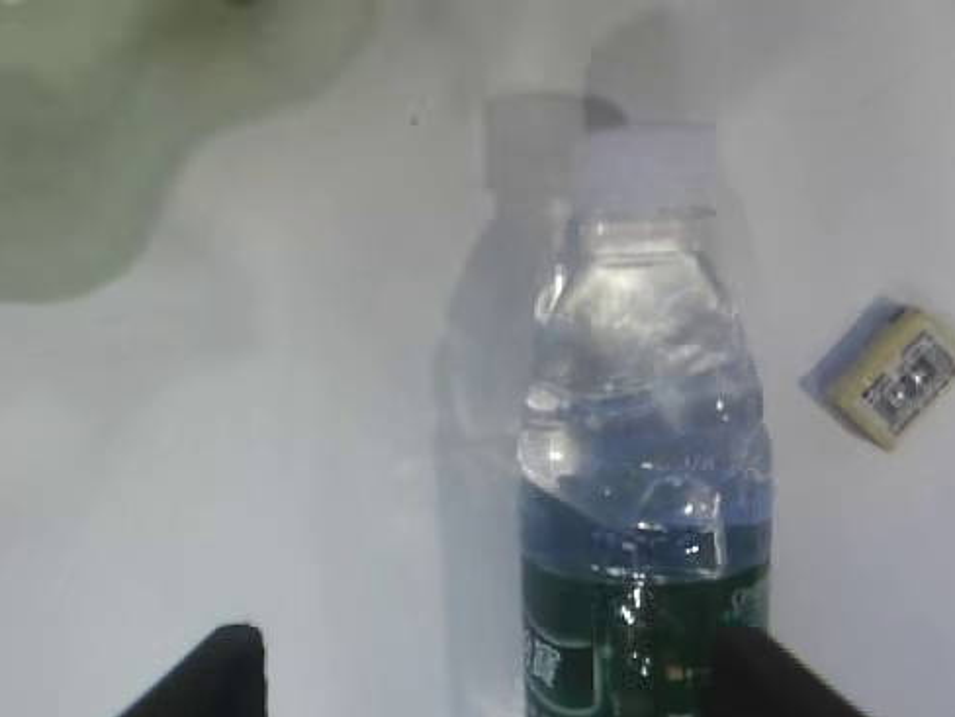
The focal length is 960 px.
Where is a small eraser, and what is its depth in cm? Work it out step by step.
Pixel: (895, 375)
Edge pixels: (855, 426), (945, 326)
Apparent span = √((945 − 855)² + (426 − 326)²) = 135 px
True span ≈ 3.3 cm
Depth = focal length × true span / apparent span = 960 × 3.3 / 135 = 23.5 cm
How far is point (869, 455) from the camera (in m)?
0.27
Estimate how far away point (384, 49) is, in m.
0.23
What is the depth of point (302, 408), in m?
0.25
